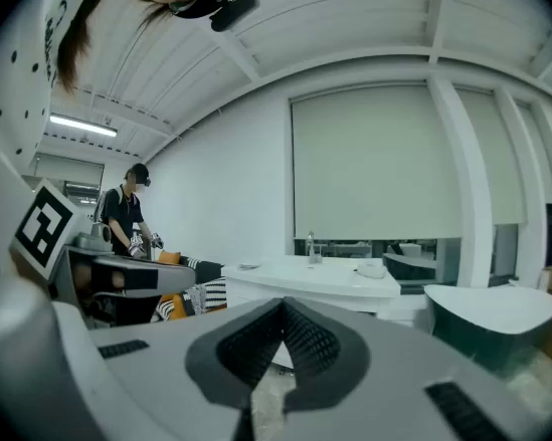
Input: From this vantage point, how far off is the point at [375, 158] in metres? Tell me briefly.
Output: The depth is 1.10 m.
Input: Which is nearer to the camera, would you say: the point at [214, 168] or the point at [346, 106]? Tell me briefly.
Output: Should be the point at [346, 106].
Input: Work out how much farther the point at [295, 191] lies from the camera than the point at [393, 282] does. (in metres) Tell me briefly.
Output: Roughly 0.88 m.
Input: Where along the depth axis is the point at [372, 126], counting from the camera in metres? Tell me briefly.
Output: Estimated at 1.10 m.
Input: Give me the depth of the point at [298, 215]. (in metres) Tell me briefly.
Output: About 1.42 m from the camera.
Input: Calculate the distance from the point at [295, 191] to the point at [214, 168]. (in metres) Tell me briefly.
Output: Around 1.04 m, point to point.
